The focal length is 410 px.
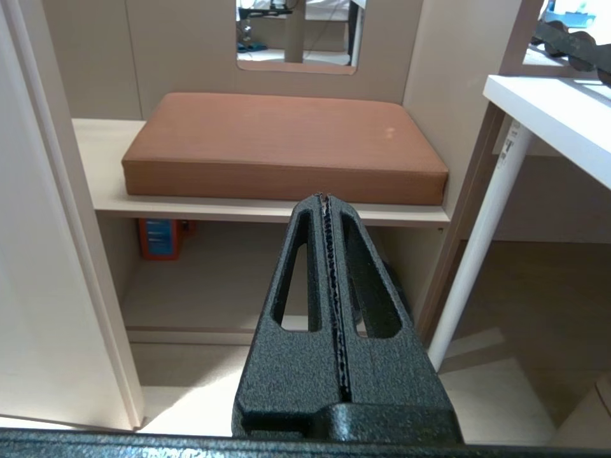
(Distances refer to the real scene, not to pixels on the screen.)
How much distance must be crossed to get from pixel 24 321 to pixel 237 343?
523 millimetres

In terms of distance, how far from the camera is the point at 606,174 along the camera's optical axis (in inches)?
18.81

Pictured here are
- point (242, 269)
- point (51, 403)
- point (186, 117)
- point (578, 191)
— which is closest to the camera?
point (51, 403)

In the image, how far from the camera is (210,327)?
1.083 m

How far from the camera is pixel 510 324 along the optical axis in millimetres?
1241

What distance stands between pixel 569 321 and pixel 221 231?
1.111m

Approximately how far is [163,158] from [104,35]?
0.515 metres

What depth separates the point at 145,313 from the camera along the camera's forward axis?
109.5cm

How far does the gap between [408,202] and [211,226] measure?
2.333 ft

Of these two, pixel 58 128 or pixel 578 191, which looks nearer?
pixel 58 128

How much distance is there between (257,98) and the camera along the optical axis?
46.82 inches

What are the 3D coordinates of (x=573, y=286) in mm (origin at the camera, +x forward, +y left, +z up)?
(1401, -885, -191)

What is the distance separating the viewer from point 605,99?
64.9 centimetres

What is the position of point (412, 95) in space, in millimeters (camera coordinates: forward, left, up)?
(1180, -302, 377)

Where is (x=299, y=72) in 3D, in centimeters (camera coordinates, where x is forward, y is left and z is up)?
(119.7, 1.7, 45.4)

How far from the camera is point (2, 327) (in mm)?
730

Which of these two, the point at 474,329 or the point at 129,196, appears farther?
the point at 474,329

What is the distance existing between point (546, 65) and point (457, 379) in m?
0.758

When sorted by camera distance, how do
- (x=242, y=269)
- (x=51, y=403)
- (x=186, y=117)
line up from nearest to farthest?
(x=51, y=403), (x=186, y=117), (x=242, y=269)

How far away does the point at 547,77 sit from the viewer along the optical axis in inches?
28.86

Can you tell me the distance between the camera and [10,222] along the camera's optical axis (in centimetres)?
59.2

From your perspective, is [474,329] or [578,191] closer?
[474,329]

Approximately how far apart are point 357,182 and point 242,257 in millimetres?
529
